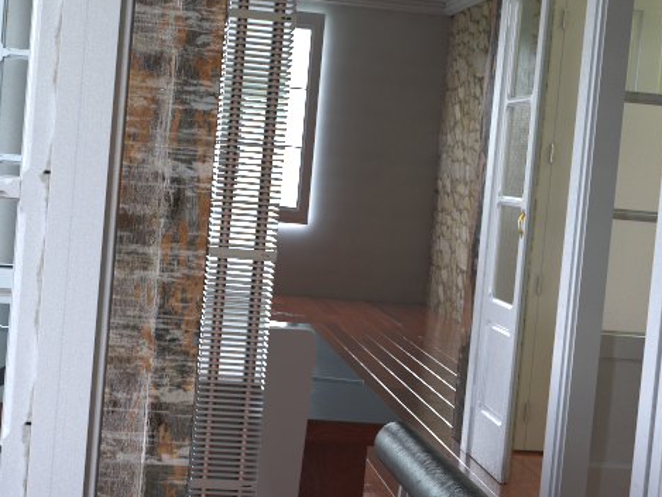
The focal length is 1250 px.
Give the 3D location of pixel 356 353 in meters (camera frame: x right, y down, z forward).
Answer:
(0.17, 0.71, 8.50)

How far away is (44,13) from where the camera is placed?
2066 millimetres

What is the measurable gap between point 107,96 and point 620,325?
3.00 m

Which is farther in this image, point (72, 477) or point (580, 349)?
point (580, 349)

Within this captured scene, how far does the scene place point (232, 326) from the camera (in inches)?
82.9

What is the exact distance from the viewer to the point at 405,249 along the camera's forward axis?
476 inches

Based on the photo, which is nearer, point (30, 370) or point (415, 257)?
point (30, 370)

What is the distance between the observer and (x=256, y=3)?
2.11m

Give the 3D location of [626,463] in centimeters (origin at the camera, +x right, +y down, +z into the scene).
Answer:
(110, 80, 470)

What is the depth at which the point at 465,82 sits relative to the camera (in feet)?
37.0

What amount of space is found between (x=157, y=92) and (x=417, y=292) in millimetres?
10139

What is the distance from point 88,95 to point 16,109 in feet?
0.41

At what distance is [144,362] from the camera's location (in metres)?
2.11

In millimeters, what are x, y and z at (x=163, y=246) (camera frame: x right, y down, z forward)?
(-283, -4, 2104)

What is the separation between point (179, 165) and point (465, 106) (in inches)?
363

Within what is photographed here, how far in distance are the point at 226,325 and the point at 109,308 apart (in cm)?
21

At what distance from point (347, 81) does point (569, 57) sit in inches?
247

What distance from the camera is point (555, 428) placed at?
4.56 m

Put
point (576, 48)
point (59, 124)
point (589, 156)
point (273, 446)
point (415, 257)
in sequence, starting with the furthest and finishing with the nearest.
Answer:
point (415, 257), point (576, 48), point (589, 156), point (273, 446), point (59, 124)

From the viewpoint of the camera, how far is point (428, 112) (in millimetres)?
12017

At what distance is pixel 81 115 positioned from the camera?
208cm

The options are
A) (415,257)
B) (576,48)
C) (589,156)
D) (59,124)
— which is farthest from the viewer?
(415,257)
